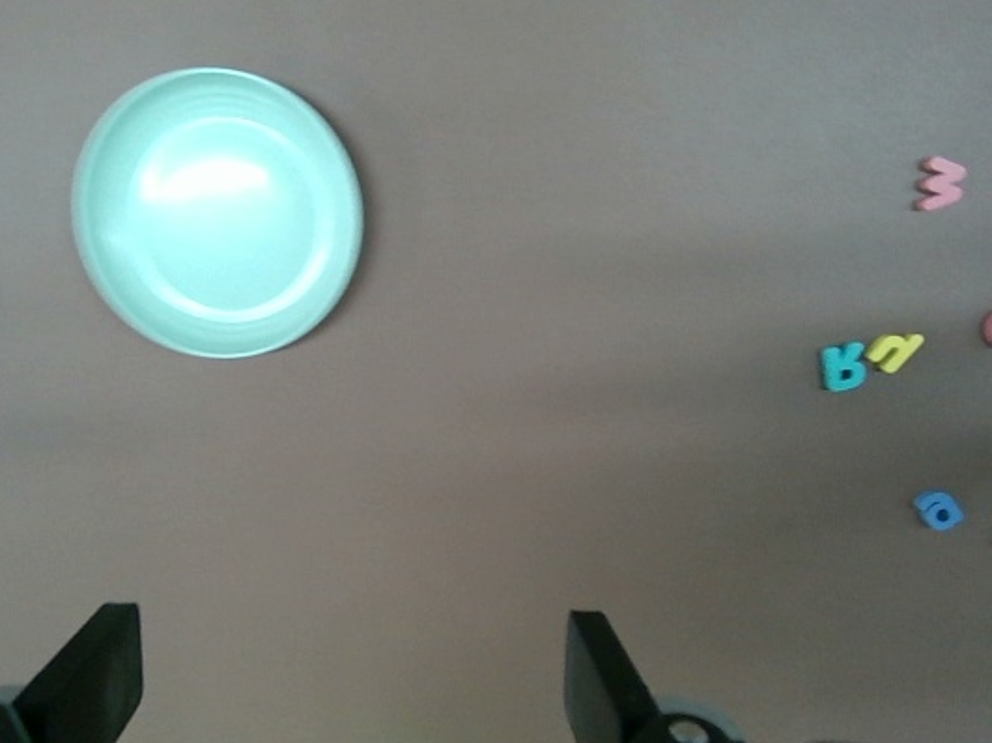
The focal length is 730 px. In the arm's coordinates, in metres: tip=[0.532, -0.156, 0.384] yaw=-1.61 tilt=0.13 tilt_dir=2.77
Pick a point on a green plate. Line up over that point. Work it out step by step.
Green plate: at (217, 196)
Spot straight below the gripper: (408, 345)
Error right in the image ≈ -0.135 m
Error up in the image ≈ 0.112 m
Image right, in the arm's axes = (cos(yaw), sin(yaw)) = (cos(-1.61), sin(-1.61)) = (-0.039, -0.999)
Image up, in the arm's axes = (-sin(yaw), cos(yaw)) = (0.999, -0.039)
Move = error right * image right + error up * image up = -0.135 * (-0.039, -0.999) + 0.112 * (0.999, -0.039) = (0.117, 0.130) m
Goal = tip + move = (0.532, -0.156) + (0.117, 0.130) = (0.649, -0.026) m
Length of the move = sqrt(0.117^2 + 0.130^2) = 0.175 m
Lined up to begin with (within 0.02 m)? 0.175 >= 0.02, so no
